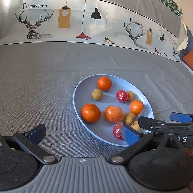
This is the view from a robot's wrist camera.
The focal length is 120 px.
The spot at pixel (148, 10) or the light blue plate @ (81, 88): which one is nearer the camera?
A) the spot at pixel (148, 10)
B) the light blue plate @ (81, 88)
B

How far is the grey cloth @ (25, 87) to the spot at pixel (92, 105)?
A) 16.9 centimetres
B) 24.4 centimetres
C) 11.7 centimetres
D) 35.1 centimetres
A

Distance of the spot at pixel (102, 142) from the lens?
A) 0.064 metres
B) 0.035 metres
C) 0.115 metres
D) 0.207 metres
D

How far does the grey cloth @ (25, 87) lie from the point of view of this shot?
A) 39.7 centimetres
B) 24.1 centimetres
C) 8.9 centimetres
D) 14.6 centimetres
B

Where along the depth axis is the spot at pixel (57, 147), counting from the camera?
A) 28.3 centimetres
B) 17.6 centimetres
B

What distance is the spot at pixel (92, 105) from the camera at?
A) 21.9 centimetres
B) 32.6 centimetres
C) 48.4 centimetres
A

